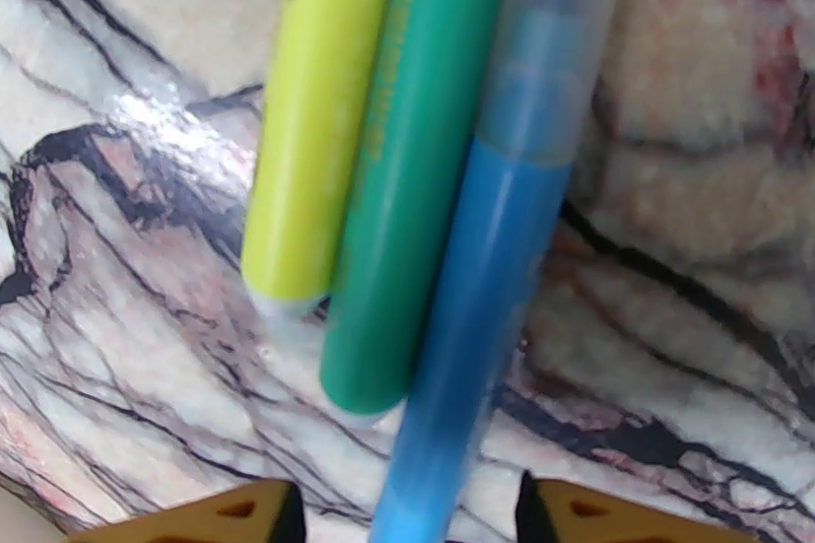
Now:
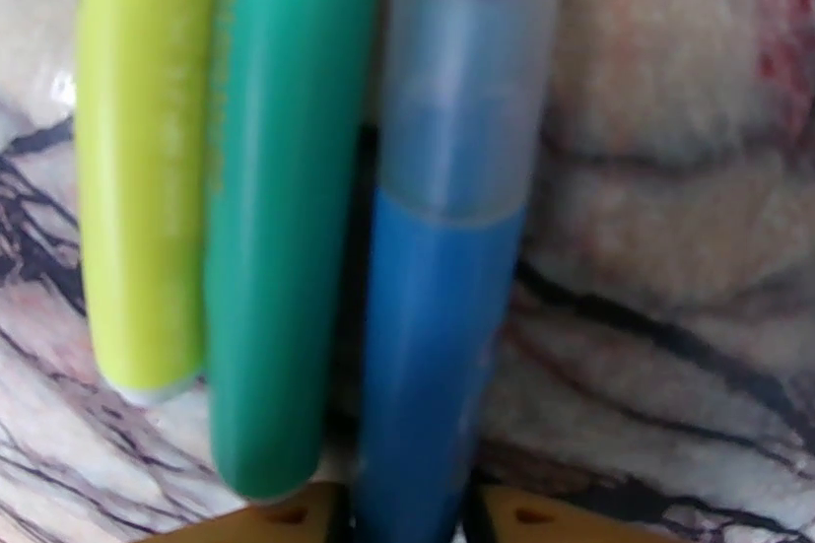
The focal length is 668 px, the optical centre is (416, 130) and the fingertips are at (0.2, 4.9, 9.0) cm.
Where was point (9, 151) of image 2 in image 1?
[180, 114]
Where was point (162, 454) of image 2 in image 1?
[263, 387]
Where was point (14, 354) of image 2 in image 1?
[141, 293]
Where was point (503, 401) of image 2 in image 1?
[558, 337]
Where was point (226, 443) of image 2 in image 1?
[339, 364]
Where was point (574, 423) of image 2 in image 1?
[612, 361]
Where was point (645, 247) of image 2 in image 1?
[671, 212]
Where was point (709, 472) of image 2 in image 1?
[718, 420]
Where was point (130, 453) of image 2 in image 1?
[233, 387]
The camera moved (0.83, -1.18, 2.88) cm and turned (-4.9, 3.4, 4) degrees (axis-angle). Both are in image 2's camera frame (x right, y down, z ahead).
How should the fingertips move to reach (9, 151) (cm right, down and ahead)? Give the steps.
Same point in image 1: (180, 114)
Lens distortion: too large to triangulate
Estimated depth ~ 7.8 cm
Right of the camera ~ -5.5 cm
Down from the camera ~ 0.3 cm
From the fingertips = (right, down, depth) - fingertips = (-5.5, 0.3, 7.8) - (0.2, 4.9, 9.0) = (-5.7, -4.6, -1.2) cm
Between the fingers? no
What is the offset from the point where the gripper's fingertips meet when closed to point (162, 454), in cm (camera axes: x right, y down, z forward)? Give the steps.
Same point in image 1: (263, 387)
Lens distortion: too large to triangulate
Estimated depth ~ 9.5 cm
Right of the camera ~ -4.3 cm
Down from the camera ~ 5.4 cm
From the fingertips = (right, down, depth) - fingertips = (-4.3, 5.4, 9.5) - (0.2, 4.9, 9.0) = (-4.5, 0.5, 0.5) cm
Between the fingers? maybe
